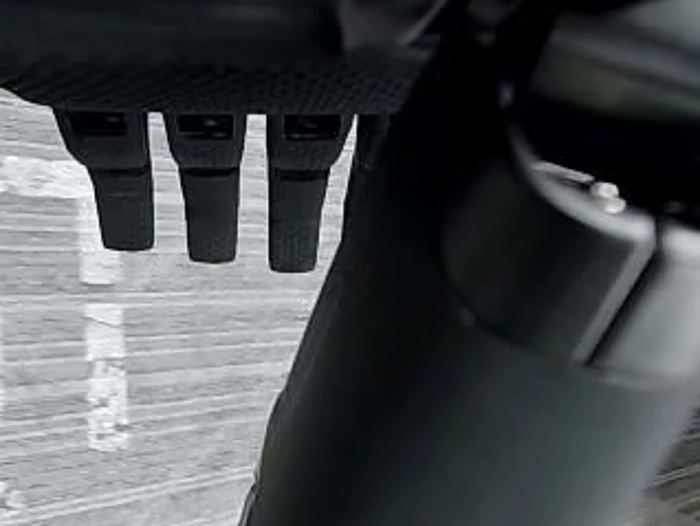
more remote of point (137, 174) and point (51, 38) ... point (137, 174)
depth reading for point (122, 227) ... 0.158 m
point (199, 509) observed depth ... 0.631 m
point (687, 373) observed depth ... 0.054 m
depth at point (100, 480) ... 0.573 m
point (122, 227) to point (100, 480) dist ... 0.497 m
point (113, 199) distance from lens ... 0.146 m
